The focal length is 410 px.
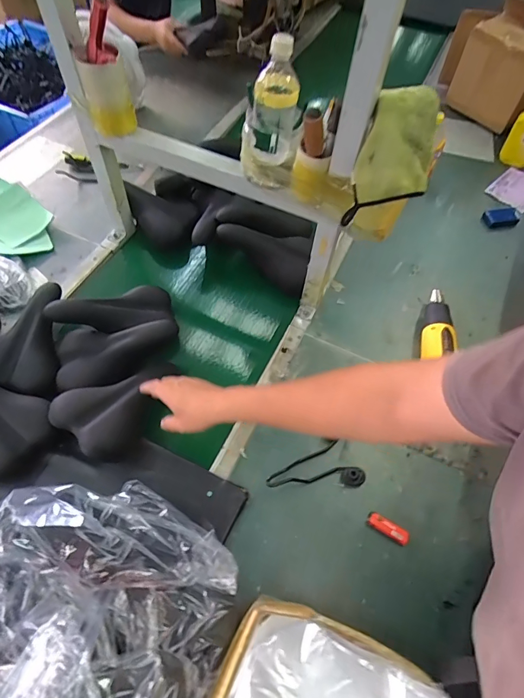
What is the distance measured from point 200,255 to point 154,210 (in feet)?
0.519

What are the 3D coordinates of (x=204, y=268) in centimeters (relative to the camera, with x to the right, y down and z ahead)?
(-15.2, -21.2, 108.9)

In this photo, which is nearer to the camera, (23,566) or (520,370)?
(520,370)

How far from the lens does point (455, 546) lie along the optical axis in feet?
2.423

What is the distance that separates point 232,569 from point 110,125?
0.853 m

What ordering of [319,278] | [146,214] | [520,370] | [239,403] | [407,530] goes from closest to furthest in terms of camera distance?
[520,370] → [239,403] → [407,530] → [319,278] → [146,214]

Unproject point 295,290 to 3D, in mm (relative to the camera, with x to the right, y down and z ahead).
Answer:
(82, -144, 1021)

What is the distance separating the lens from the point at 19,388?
0.804 metres

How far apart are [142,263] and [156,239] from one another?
111 mm

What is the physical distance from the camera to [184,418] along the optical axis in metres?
0.606

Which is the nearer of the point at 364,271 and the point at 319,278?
the point at 319,278

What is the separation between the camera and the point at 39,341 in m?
0.835

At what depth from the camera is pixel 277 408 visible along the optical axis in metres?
0.542

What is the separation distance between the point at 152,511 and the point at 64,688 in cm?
23.8

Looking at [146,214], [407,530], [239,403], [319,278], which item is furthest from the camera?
[146,214]

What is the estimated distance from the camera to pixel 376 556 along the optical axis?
72.7 cm

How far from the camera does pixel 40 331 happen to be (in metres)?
0.844

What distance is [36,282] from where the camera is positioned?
1.003 metres

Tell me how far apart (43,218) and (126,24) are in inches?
38.10

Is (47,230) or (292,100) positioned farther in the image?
(47,230)

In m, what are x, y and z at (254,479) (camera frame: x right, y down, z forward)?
(-0.015, 0.245, 0.777)

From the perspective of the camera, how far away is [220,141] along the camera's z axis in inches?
45.92

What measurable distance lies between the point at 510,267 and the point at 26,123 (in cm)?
166.1
